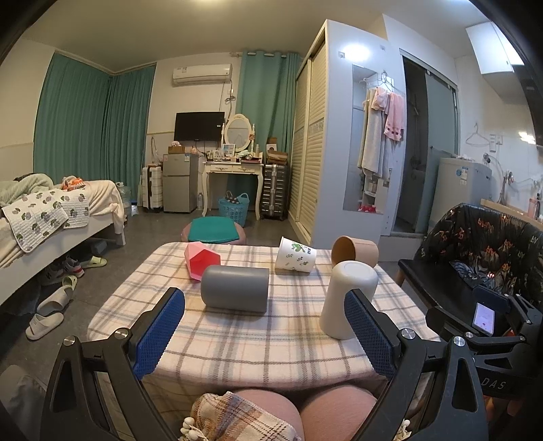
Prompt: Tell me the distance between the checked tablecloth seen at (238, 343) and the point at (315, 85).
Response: 213.8 cm

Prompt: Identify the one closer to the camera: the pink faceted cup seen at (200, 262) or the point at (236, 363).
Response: the point at (236, 363)

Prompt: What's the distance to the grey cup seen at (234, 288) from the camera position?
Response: 29.1 cm

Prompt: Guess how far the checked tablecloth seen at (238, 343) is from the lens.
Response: 25.1 cm

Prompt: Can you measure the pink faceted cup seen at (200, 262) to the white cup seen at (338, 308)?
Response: 25.1 cm

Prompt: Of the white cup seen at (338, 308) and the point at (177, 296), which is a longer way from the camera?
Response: the white cup seen at (338, 308)

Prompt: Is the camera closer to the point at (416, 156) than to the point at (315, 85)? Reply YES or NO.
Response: NO

